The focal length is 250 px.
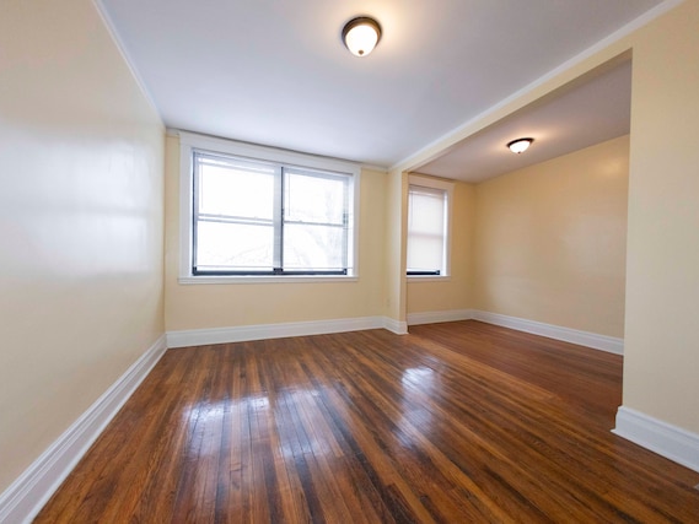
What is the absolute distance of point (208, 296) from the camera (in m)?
3.01

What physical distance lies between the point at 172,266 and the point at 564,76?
409 centimetres

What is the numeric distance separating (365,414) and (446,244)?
12.2 ft

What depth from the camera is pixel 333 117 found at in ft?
8.56

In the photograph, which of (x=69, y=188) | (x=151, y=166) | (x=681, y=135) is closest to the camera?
(x=69, y=188)

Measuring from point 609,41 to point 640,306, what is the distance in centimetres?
172

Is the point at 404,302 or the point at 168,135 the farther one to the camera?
the point at 404,302

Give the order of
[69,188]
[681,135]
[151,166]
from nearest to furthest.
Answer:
[69,188], [681,135], [151,166]

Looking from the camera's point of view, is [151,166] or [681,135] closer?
[681,135]

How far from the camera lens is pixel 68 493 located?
103 centimetres

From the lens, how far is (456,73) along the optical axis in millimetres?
2047

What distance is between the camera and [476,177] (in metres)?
4.62

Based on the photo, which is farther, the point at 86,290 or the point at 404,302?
the point at 404,302

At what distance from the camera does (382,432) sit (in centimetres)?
157

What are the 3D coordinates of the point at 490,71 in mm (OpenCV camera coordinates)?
(1091, -1492, 2043)

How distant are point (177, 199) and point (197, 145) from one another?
0.70m

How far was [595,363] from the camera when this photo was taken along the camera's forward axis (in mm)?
2901

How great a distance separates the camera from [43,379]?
3.33 feet

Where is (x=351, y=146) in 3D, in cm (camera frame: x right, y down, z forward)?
(1, -152, 330)

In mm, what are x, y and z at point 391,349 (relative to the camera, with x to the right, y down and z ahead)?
(488, 1074, 3100)

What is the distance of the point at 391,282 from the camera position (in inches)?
156

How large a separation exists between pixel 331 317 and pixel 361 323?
0.53 meters

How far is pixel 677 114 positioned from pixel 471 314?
394 centimetres
